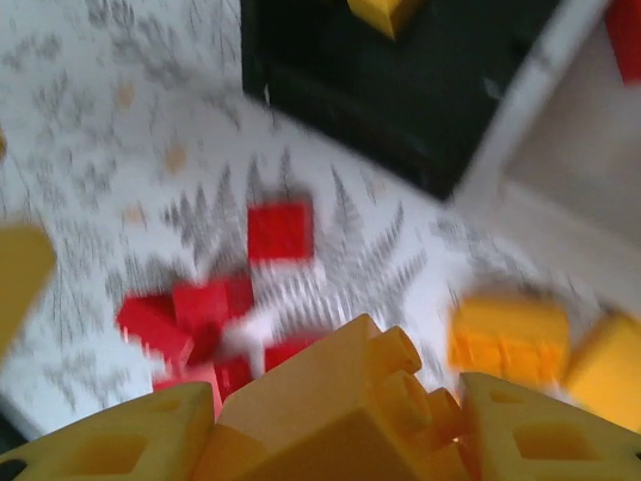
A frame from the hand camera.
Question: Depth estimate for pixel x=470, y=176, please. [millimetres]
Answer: Depth: 190 mm.

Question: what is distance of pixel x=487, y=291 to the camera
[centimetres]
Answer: Close to 23.2 cm.

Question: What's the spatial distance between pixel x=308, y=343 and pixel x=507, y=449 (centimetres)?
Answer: ~18.0 cm

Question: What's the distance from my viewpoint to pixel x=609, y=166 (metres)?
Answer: That's 0.218 m.

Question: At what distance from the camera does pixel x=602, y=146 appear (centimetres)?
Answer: Looks like 21.9 cm.

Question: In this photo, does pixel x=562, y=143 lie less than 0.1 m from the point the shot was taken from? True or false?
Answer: False

